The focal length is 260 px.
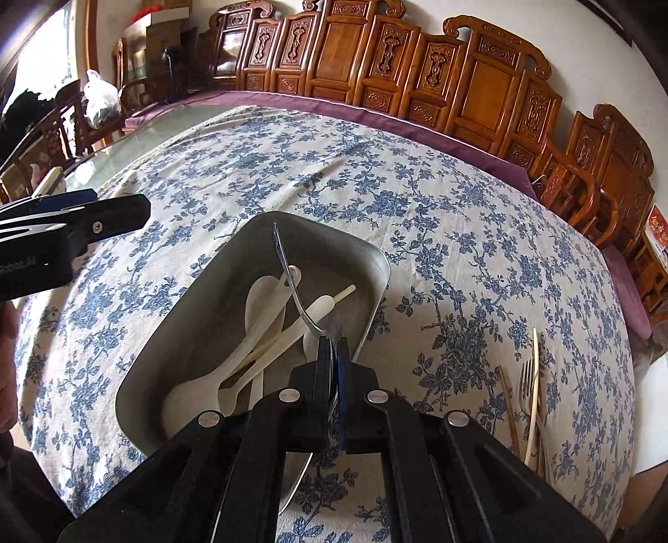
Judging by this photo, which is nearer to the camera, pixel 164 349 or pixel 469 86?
pixel 164 349

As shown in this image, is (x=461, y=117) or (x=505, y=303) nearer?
(x=505, y=303)

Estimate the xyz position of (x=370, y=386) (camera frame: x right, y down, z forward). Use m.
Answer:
(0.014, 0.038, 0.086)

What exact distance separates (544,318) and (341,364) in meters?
0.30

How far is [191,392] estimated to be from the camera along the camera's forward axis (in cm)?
14.7

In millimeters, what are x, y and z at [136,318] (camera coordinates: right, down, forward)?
(-185, 35, 190)

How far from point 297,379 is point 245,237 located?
14.4 centimetres

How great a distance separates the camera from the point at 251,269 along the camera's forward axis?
0.22 m

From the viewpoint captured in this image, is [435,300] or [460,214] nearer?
[435,300]

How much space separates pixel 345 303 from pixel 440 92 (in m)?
1.12

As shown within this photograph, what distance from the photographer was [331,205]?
30.9 centimetres

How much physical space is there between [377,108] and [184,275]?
1144 millimetres

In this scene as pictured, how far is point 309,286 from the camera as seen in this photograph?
230mm

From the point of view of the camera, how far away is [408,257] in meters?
0.27

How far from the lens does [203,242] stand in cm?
25.3

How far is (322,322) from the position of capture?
18.9 centimetres

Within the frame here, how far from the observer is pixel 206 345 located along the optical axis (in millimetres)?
187
